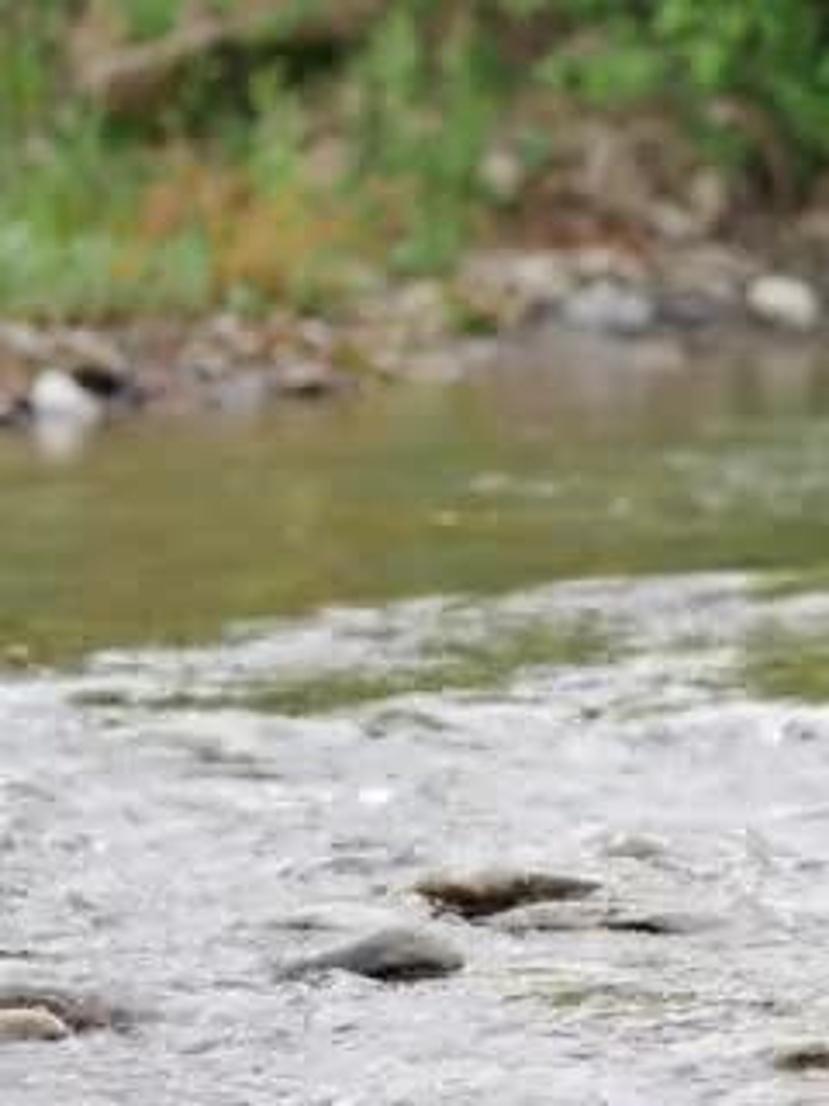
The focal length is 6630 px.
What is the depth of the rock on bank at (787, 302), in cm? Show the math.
Edge pixels: (743, 296), (822, 307)
Actual size ~ 29.4 cm
Size in pixels = sqrt((822 - 743)**2 + (307 - 296)**2) = 80 px
Distance = focal length * actual size / size in pixels = 6630 * 29.4 / 80 = 2436.5 cm
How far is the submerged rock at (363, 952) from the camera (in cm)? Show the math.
Edge pixels: (281, 969), (464, 961)
Actual size ~ 17.9 cm
Size in pixels = sqrt((464 - 281)**2 + (969 - 961)**2) = 183 px
Distance = focal length * actual size / size in pixels = 6630 * 17.9 / 183 = 648.5 cm
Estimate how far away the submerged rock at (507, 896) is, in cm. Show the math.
Edge pixels: (423, 899), (599, 885)
Actual size ~ 18.8 cm
Size in pixels = sqrt((599 - 423)**2 + (899 - 885)**2) = 177 px
Distance = focal length * actual size / size in pixels = 6630 * 18.8 / 177 = 704.2 cm
